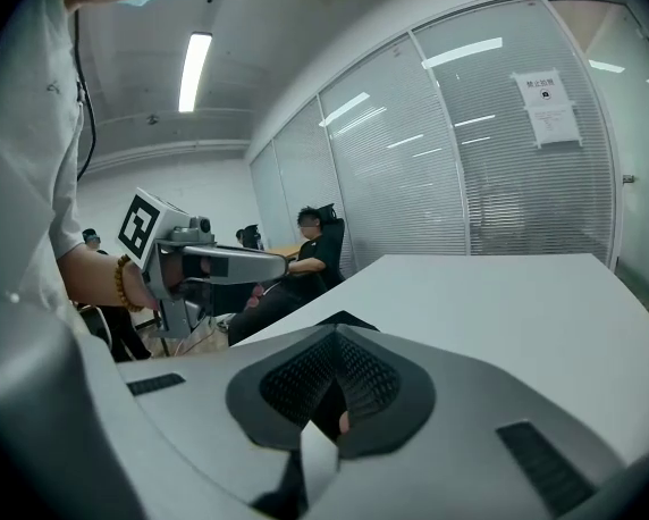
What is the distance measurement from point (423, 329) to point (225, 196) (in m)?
3.547

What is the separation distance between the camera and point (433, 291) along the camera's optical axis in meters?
0.468

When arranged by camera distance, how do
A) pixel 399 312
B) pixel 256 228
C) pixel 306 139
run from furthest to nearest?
pixel 256 228
pixel 306 139
pixel 399 312

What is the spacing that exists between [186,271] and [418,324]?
44.0 centimetres

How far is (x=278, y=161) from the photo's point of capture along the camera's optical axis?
2.247 meters

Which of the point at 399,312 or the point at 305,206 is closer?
the point at 399,312

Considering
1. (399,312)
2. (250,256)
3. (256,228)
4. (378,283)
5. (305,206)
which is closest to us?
(250,256)

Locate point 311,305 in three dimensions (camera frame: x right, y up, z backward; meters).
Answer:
(-0.046, -0.159, -0.590)

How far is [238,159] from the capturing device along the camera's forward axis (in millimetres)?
2972

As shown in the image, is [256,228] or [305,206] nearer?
[305,206]

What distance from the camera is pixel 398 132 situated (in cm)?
101.1

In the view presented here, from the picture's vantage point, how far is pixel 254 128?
246.4cm

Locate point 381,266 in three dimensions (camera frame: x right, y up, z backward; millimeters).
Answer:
(268, -31, -783)

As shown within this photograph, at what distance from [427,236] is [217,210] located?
3.281 m

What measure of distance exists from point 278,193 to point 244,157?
150.6 cm

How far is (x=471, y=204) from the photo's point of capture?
0.849 m

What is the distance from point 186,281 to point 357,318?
0.406 m

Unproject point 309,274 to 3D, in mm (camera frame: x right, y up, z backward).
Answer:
(-105, -97, -1179)

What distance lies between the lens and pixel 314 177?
5.992ft

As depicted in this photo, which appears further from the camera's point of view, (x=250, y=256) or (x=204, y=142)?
(x=204, y=142)

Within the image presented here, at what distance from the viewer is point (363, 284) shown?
0.653 m

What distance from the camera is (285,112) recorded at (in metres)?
1.802

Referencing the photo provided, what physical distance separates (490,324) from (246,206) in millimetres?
3606
